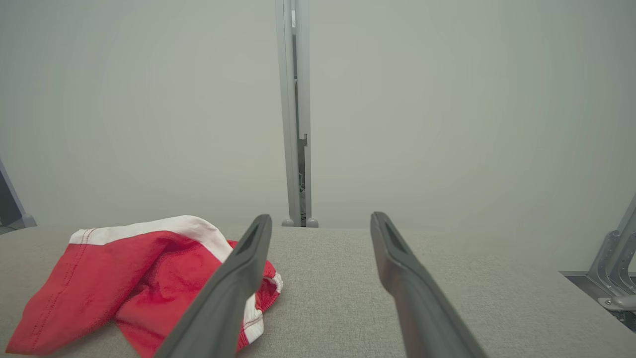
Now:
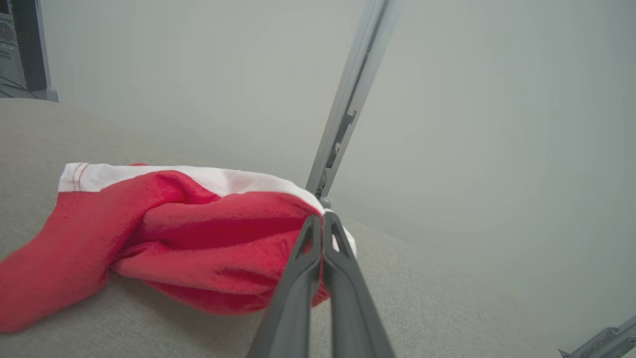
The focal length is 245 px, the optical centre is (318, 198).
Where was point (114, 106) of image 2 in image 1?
[90, 210]
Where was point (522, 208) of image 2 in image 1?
[483, 159]
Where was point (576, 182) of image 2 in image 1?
[516, 119]
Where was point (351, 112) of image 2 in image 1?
[302, 136]
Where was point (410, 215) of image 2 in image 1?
[390, 203]
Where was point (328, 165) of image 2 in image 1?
[301, 187]
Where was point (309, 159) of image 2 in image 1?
[283, 189]
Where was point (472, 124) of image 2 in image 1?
[407, 106]
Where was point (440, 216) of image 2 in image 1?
[417, 193]
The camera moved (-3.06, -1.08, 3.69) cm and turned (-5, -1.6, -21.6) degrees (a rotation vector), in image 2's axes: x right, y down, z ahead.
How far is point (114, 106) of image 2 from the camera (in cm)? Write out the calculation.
Match in image 1: (90, 210)
Lens distortion: small
Without the rotation = (90, 210) rotated by (5, 1.6, 21.6) degrees = (114, 106)
Disparity in x = 114 - 114 = 0 px, too small to triangulate
Depth by eye: about 74.3 cm
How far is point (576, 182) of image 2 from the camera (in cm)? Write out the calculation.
Match in image 1: (516, 119)
Lens distortion: too large to triangulate
Depth by eye: about 54.1 cm
